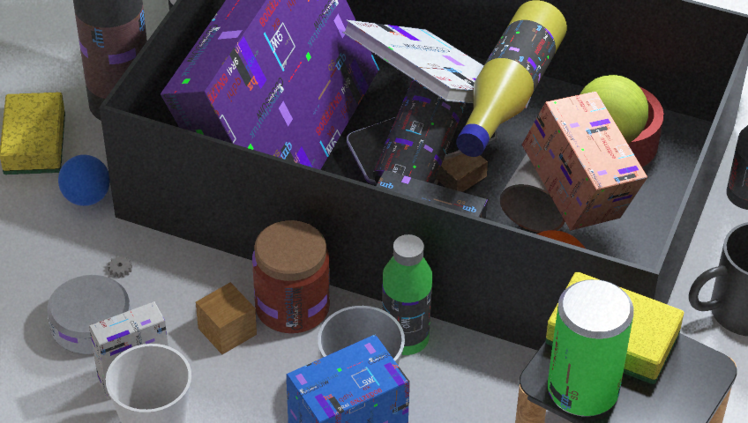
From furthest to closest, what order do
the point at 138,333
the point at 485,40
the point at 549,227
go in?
the point at 485,40 > the point at 549,227 > the point at 138,333

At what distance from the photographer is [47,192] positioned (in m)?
2.02

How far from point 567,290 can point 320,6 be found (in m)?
0.58

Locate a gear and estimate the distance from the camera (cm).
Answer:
[120, 266], 194.4 cm

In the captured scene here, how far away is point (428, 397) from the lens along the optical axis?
1830 millimetres

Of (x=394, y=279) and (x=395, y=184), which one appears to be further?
(x=395, y=184)

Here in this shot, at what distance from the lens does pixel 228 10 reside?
76.45 inches

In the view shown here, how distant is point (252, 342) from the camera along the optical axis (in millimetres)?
1877

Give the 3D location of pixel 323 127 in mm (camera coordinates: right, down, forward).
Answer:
(-57, -94, 2015)

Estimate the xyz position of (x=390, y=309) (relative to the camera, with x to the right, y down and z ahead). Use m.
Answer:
(0.017, 0.099, 1.822)

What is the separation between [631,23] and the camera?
2041 millimetres

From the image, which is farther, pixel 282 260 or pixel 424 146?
pixel 424 146

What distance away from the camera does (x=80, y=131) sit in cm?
208.3

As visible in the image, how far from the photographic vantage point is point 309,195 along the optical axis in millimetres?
1837

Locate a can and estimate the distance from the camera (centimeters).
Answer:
(84, 309), 185.9 centimeters

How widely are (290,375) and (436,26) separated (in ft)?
2.13

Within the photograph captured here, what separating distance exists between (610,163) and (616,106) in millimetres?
98

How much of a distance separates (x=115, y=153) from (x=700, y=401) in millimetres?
673

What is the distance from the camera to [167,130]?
185.2 cm
